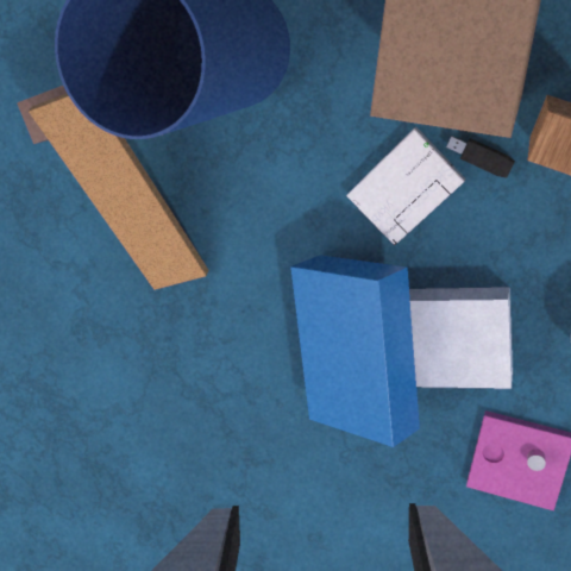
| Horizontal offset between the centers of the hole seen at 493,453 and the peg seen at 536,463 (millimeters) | 33 mm |
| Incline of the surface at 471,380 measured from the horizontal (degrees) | 0 degrees |
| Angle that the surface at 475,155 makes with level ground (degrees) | 0 degrees |
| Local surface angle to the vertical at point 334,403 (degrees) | 63 degrees |
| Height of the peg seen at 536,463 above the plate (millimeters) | 9 mm |
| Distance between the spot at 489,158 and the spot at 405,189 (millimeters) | 63 mm |
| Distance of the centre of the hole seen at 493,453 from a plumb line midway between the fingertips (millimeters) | 247 mm |
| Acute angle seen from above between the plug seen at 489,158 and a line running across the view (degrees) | 21 degrees |
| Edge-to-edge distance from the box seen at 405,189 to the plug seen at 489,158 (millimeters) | 7 mm |
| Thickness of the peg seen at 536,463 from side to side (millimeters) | 13 mm |
